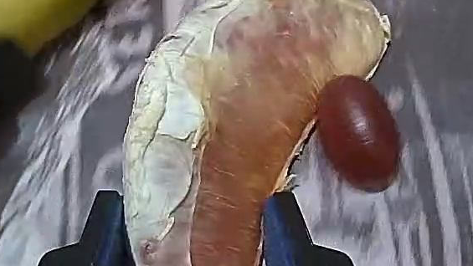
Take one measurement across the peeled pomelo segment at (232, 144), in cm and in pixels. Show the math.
Physical size ≈ 4.2 cm
Edges: (135, 94), (288, 174)
Size in pixels = sqrt((288 - 135)^2 + (174 - 94)^2) = 173 px
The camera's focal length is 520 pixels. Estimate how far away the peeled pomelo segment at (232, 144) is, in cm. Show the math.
Distance from the camera = focal length * physical size / size in pixels = 520 * 4.2 / 173 = 12.6 cm
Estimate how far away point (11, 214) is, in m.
0.127
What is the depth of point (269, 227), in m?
0.107
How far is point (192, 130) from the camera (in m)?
0.113
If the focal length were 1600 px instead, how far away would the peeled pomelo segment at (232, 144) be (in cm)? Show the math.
Distance from the camera = focal length * physical size / size in pixels = 1600 * 4.2 / 173 = 38.8 cm
